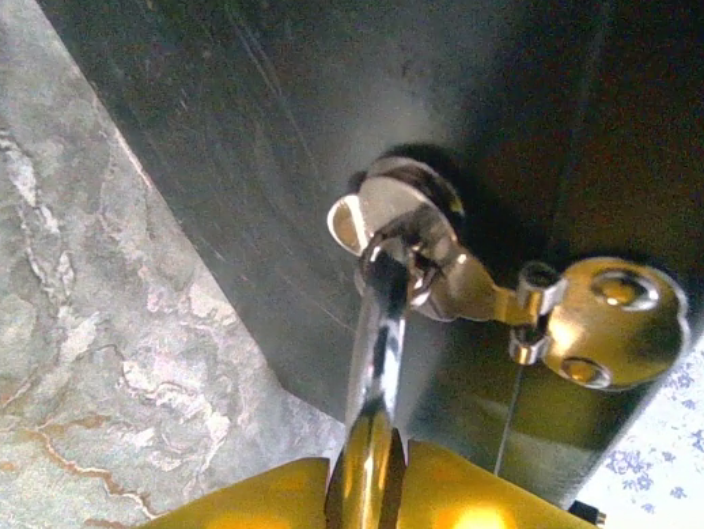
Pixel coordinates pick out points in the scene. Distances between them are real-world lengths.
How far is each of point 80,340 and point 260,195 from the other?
0.043 meters

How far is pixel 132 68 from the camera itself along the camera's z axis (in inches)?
3.09

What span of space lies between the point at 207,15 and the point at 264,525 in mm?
63

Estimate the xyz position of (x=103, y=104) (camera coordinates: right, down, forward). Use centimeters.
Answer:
(-3.9, -2.5, 8.4)

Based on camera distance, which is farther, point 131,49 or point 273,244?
point 273,244

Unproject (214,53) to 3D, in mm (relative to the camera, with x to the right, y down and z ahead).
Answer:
(-17, -26, 67)

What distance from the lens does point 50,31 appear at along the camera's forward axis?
7.3 centimetres

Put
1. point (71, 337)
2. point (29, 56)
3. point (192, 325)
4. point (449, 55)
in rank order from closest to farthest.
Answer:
1. point (449, 55)
2. point (29, 56)
3. point (71, 337)
4. point (192, 325)

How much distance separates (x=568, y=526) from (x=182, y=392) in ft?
0.303

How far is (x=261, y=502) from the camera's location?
7.1cm

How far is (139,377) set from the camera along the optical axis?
0.112 metres

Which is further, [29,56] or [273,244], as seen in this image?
[273,244]

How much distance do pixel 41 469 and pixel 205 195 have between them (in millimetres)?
61

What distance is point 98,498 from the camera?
0.375ft

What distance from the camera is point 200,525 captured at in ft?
0.218

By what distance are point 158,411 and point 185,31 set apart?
0.087 m

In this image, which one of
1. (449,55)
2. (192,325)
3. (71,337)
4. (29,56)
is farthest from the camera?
(192,325)

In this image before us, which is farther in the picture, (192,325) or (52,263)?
(192,325)

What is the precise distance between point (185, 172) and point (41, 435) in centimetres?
5.5

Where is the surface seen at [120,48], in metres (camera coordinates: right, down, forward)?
(-0.033, -0.030, 0.075)

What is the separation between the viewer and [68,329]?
0.304 feet

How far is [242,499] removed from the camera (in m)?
0.072

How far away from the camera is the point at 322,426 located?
210 mm
